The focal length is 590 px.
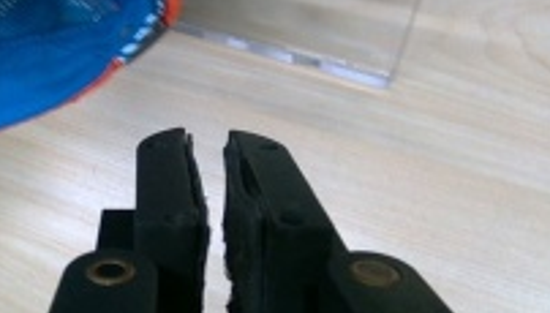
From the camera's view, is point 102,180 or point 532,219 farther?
point 102,180

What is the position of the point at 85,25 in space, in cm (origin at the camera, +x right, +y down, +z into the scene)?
(-6.6, -4.6, 19.9)

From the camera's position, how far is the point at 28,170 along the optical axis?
1.108 feet

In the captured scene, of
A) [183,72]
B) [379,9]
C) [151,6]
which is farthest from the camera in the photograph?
[183,72]

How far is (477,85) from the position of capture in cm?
28.9

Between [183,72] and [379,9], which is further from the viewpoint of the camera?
[183,72]

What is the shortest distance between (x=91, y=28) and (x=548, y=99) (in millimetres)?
200

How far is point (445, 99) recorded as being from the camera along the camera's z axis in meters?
0.292

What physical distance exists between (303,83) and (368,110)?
0.034 m

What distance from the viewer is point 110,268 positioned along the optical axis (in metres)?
0.069

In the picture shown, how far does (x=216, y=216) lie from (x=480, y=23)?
0.155 metres

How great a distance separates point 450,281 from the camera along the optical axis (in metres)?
0.303

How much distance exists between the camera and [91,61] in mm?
195

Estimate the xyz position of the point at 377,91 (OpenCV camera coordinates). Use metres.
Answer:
(0.047, -0.031, 0.297)

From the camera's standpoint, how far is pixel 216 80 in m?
0.310

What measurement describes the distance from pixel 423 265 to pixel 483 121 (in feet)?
0.240

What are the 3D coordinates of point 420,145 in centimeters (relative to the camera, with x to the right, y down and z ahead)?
(6.6, -0.5, 29.7)

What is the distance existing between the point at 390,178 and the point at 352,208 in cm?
2.3

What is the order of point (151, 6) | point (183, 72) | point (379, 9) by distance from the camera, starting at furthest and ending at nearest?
point (183, 72)
point (379, 9)
point (151, 6)

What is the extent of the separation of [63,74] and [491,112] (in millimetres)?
192

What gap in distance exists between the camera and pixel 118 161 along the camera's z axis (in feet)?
1.070

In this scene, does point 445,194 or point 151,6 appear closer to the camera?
point 151,6

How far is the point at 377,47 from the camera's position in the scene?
0.293 metres
